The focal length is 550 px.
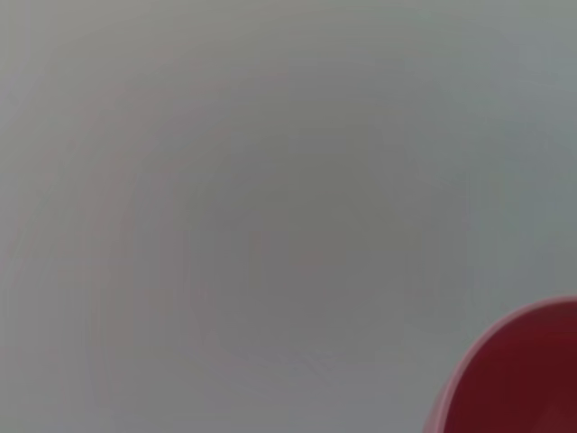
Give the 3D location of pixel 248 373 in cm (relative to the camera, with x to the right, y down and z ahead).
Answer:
(-2.5, 11.4, 40.6)

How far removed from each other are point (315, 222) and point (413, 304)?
3.91 inches

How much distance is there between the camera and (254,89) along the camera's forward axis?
1.519 ft

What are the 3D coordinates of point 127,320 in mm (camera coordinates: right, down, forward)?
(-114, 75, 406)

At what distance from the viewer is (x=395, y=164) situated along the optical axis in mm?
458

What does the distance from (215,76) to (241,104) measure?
3.2 cm

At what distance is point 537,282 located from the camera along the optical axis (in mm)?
439

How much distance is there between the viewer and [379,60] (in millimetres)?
478

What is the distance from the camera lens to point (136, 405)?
396mm

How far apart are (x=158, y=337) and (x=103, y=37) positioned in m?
0.25

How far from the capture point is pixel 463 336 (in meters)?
0.42

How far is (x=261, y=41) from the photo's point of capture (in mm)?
472

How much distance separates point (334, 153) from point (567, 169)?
198mm

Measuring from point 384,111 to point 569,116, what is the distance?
0.16 metres

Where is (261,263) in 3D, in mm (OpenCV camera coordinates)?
(-17, 35, 426)

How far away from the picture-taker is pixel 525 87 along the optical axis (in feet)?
1.58

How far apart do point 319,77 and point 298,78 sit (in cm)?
1.8

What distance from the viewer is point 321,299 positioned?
16.63 inches
